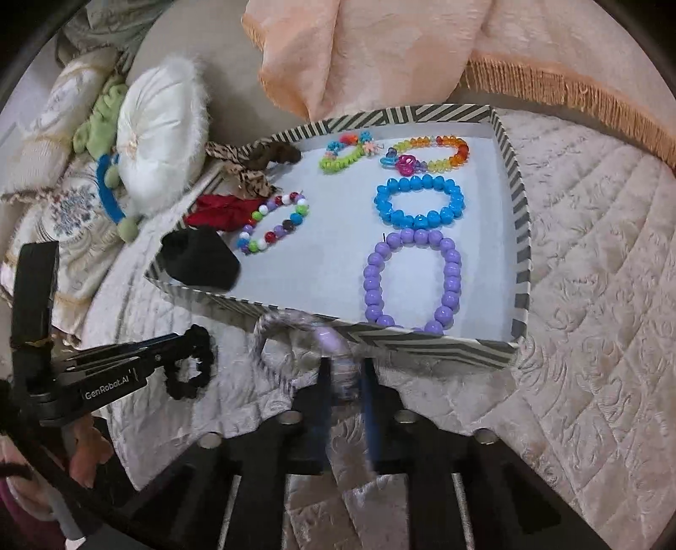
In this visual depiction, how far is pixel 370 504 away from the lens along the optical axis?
9.2cm

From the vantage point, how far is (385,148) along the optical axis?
23.0 cm

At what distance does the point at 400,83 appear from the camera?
0.790ft

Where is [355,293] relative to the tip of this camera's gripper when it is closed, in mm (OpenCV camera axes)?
(8, -41, 28)

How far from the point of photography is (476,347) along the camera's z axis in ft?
0.28

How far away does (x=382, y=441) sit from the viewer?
7.1 cm

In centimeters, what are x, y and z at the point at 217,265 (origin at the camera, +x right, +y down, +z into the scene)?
(-9.8, -2.8, 19.2)

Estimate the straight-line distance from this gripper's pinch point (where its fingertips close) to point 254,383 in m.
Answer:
0.06

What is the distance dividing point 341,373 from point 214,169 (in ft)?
1.71

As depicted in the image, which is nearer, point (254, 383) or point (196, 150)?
point (254, 383)

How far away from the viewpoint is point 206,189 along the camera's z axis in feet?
0.93

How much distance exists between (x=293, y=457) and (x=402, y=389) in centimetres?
7.0

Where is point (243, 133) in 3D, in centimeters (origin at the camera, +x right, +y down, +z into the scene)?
(-21.3, -36.8, 46.5)

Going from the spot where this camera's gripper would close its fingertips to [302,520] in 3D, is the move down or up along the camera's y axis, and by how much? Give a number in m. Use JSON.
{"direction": "down", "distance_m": 0.074}

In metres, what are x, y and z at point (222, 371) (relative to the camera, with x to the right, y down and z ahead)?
(-0.083, 0.050, 0.166)

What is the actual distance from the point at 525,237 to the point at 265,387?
6.43 inches

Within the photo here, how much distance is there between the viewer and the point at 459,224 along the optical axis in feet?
0.50

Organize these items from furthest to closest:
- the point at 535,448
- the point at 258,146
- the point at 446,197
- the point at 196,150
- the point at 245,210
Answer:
1. the point at 196,150
2. the point at 258,146
3. the point at 245,210
4. the point at 446,197
5. the point at 535,448

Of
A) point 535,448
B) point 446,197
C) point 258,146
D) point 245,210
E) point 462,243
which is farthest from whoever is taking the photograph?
point 258,146

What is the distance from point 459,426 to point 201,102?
22.79 inches

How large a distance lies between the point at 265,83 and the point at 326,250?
0.32 metres

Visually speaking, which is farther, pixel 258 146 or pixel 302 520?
pixel 258 146

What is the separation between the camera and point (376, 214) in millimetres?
184

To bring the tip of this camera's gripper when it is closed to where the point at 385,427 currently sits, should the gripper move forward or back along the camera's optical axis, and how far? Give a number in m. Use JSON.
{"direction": "back", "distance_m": 0.053}

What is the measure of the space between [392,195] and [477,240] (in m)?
0.08

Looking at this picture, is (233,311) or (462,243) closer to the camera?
(462,243)

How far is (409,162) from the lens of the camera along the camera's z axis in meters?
0.19
